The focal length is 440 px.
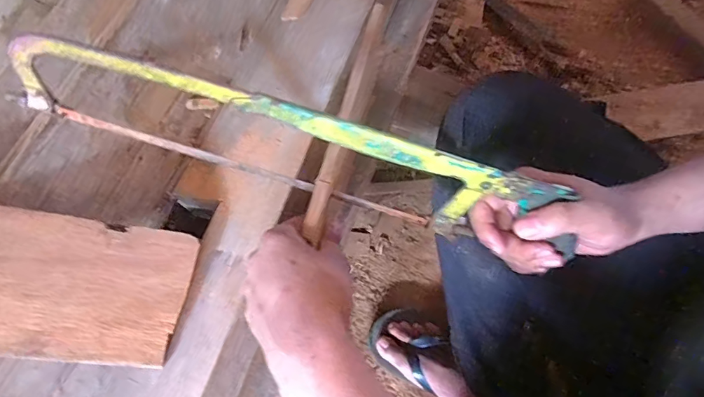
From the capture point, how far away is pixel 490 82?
48.9cm

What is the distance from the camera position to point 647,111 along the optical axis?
3.062 ft

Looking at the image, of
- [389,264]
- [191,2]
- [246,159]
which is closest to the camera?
[246,159]

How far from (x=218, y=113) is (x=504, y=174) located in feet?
1.061

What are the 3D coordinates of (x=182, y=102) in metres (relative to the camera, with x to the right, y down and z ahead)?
(-0.182, -0.102, 0.472)

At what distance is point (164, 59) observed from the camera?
46.7 cm

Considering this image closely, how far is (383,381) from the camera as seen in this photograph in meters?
0.668

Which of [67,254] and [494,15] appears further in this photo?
[494,15]

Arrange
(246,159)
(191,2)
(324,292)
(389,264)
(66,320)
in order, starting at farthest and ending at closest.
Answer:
(389,264) > (191,2) > (246,159) > (66,320) > (324,292)

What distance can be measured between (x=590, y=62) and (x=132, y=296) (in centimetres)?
103.0

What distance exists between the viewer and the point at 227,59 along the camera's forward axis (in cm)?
52.3

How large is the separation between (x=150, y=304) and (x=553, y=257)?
12.53 inches

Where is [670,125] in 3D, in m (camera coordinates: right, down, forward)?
(0.642, -0.146, 0.913)

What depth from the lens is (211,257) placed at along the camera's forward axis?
1.278 feet

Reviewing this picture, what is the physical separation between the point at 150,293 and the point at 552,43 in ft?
3.206

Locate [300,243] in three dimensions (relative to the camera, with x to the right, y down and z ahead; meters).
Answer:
(-0.037, 0.033, 0.319)

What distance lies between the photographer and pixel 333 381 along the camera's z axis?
0.256m

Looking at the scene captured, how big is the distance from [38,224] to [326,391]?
262mm

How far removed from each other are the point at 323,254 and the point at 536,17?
3.214 feet

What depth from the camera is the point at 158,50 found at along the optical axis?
461 millimetres

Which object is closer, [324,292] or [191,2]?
[324,292]

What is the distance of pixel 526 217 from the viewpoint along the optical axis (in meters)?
0.305

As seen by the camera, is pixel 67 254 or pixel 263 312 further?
pixel 67 254
